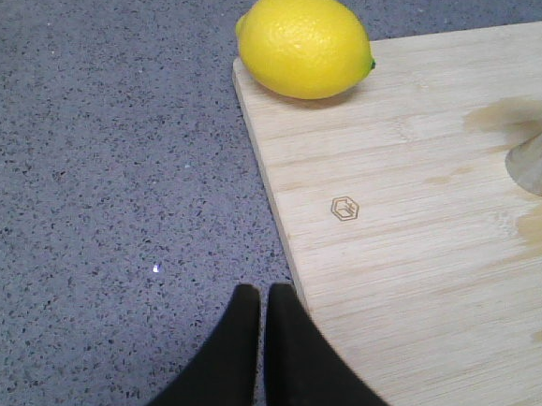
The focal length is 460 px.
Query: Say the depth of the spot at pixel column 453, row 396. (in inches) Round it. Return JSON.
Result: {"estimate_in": 9}
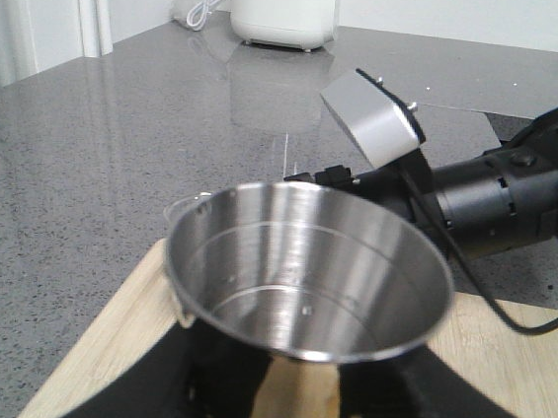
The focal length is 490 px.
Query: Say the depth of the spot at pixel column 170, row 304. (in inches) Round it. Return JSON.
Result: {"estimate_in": 11}
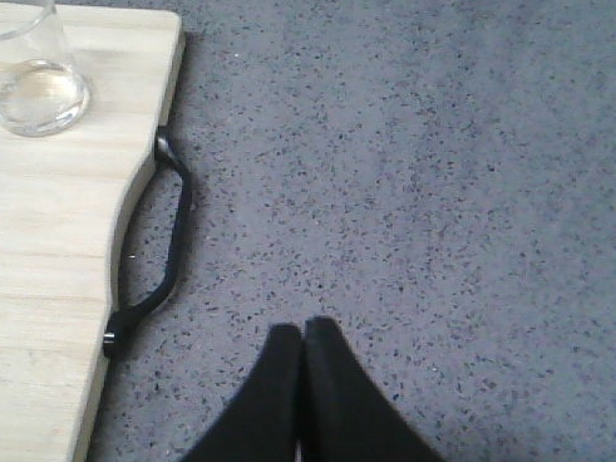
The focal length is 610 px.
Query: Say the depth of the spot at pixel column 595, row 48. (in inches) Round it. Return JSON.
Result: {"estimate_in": 14}
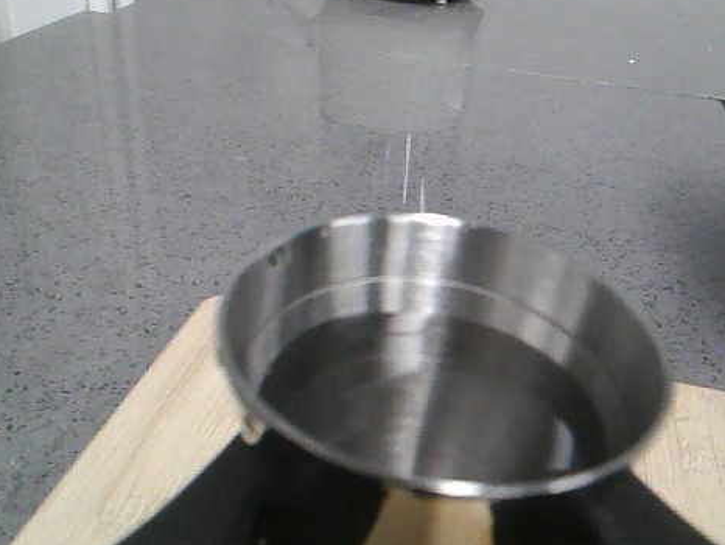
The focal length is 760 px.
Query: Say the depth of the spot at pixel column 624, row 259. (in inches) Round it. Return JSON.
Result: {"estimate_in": 17}
